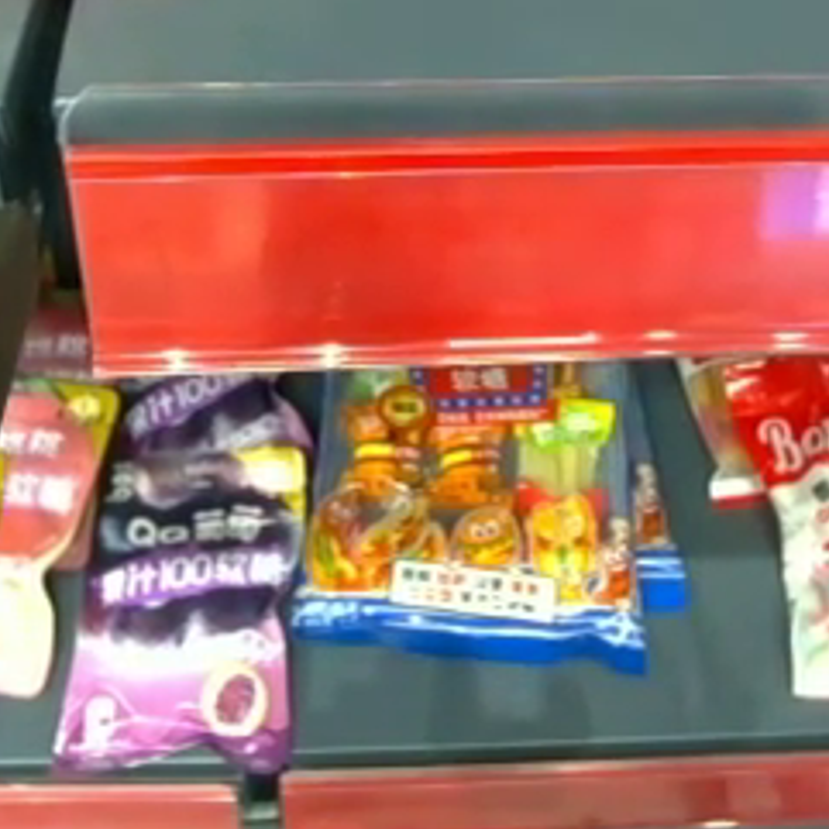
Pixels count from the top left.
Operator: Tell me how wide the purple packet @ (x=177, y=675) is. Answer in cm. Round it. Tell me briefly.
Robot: Around 9 cm, I'd say.
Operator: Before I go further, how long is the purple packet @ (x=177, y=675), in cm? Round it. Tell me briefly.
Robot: That's around 13 cm.
